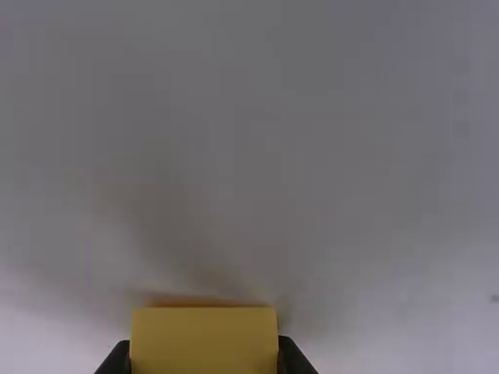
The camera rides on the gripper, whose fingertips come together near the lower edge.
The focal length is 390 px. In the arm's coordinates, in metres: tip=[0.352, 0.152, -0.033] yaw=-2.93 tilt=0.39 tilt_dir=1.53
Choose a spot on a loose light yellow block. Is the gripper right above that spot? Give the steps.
Loose light yellow block: pixel (204, 363)
Spot straight below the gripper: (206, 360)
Error right in the picture ≈ 0.001 m
Error up in the picture ≈ 0.012 m
Picture right, in the arm's axes = (cos(yaw), sin(yaw)) = (cos(-2.93), sin(-2.93)) = (-0.978, -0.210)
Picture up, in the arm's axes = (-sin(yaw), cos(yaw)) = (0.210, -0.978)
Move = error right × picture right + error up × picture up = 0.001 × (-0.978, -0.210) + 0.012 × (0.210, -0.978) = (0.002, -0.012) m
New position = tip + move = (0.352, 0.152) + (0.002, -0.012) = (0.354, 0.140) m
Distance to move = √(0.002² + (-0.012)²) = 0.012 m
Lined up (within 0.02 m)? 0.012 < 0.02, so yes
